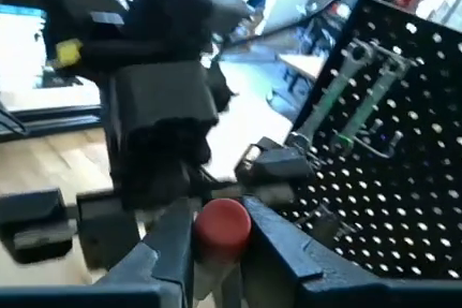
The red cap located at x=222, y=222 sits 0.08 m from the camera.
